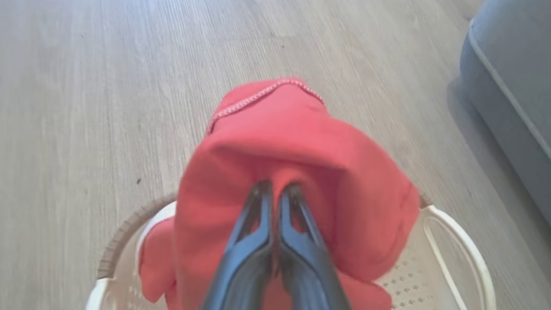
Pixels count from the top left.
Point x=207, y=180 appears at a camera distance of 0.11 m.
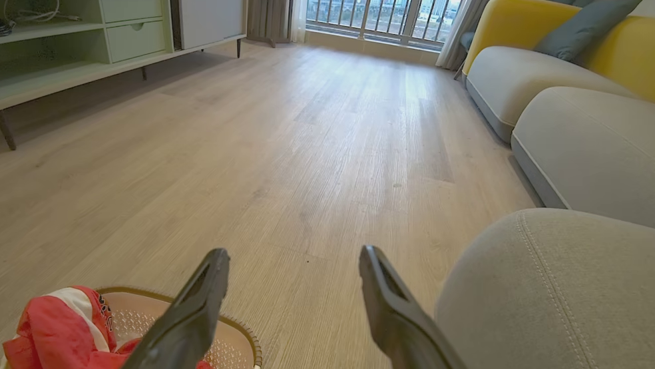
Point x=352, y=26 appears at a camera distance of 3.78 m.
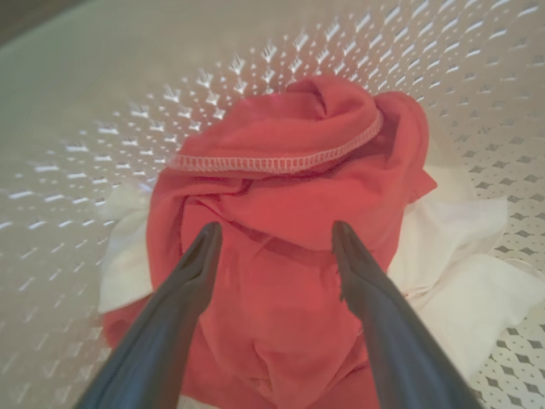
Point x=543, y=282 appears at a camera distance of 0.16 m.
